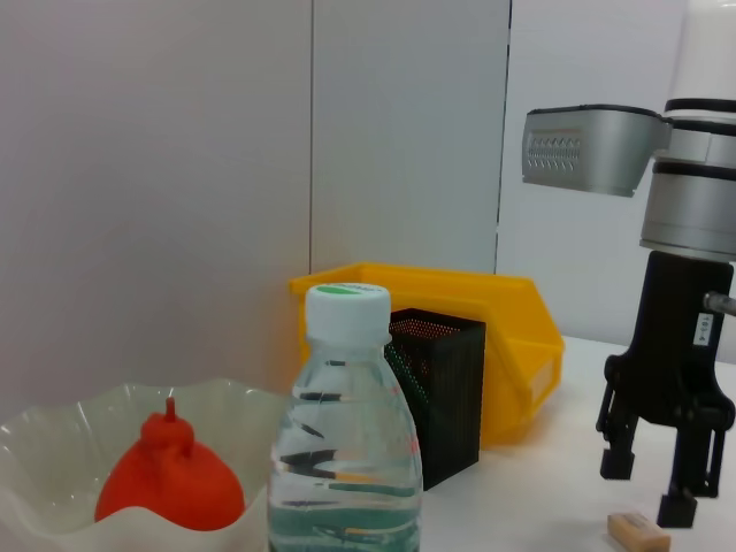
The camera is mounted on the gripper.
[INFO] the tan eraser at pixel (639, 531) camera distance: 0.419 m
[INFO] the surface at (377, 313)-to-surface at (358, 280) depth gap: 0.473 m
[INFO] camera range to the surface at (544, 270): 0.974 m
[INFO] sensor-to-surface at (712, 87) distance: 0.334 m
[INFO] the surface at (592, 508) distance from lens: 0.475 m
